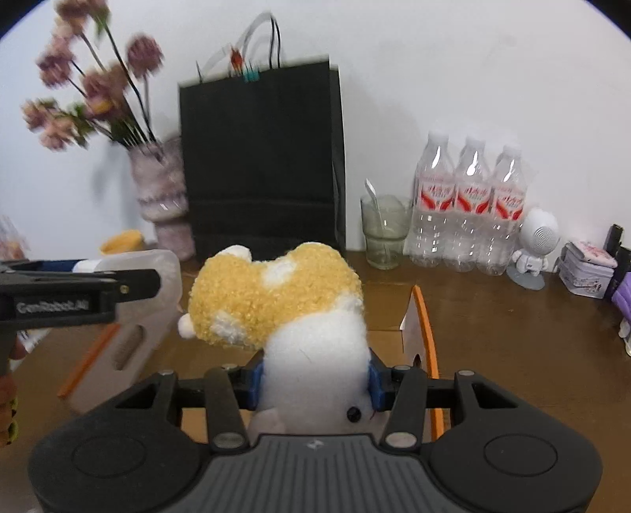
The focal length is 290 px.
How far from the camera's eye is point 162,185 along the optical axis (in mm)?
449

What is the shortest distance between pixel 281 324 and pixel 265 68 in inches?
14.82

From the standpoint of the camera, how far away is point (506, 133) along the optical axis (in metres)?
0.364

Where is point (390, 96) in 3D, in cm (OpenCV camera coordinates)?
(12.0, -30.2, 39.1)

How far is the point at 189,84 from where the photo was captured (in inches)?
13.77

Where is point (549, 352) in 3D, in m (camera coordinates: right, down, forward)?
(0.318, 0.093, 0.298)

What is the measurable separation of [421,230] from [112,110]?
540 millimetres

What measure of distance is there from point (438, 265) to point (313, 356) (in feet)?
1.451

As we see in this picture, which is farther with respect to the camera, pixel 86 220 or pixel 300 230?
pixel 86 220

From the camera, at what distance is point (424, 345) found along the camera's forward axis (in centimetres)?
24.9

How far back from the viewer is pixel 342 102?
16.40 inches

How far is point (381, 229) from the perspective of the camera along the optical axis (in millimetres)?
467

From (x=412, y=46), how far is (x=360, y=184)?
26.6cm

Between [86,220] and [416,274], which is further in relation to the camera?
[86,220]

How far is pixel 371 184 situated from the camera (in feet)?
1.600

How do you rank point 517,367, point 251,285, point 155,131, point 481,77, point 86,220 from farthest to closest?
1. point 86,220
2. point 155,131
3. point 481,77
4. point 517,367
5. point 251,285

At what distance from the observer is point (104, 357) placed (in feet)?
0.835

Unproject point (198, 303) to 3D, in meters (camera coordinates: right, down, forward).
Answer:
(-0.061, 0.010, 0.145)

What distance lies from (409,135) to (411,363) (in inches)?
14.10

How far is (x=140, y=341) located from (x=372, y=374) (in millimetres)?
320

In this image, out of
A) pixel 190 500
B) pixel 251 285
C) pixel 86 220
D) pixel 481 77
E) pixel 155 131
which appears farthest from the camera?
pixel 86 220

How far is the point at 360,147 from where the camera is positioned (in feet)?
1.495

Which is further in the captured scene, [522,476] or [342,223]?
[342,223]
